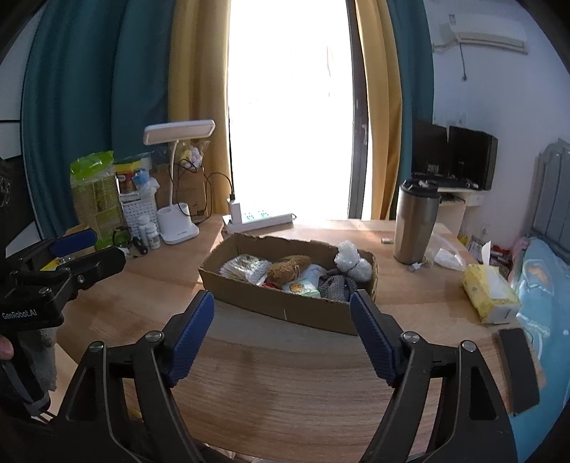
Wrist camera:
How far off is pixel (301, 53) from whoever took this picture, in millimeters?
1159
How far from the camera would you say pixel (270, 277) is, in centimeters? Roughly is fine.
33
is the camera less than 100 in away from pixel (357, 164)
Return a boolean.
true
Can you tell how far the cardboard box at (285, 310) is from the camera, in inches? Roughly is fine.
11
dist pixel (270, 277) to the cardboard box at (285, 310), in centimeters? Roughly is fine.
6
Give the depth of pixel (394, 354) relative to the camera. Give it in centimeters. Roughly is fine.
7
